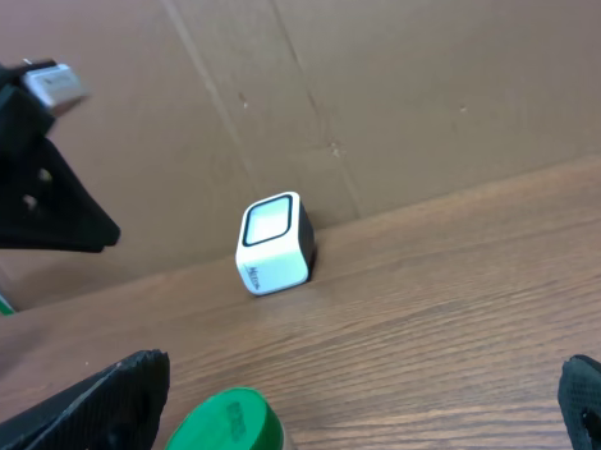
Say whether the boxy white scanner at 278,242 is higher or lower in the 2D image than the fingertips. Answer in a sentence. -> In the 2D image, the boxy white scanner at 278,242 appears higher than the fingertips.
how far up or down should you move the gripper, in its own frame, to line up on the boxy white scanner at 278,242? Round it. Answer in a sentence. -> It's 17 cm down in the gripper's frame.
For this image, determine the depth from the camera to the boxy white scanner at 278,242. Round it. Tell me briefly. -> Somewhere near 53 cm.
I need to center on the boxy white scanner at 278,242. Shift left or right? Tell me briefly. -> Left, that's it.
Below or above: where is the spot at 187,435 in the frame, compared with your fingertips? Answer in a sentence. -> The spot at 187,435 appears below the fingertips in the frame.
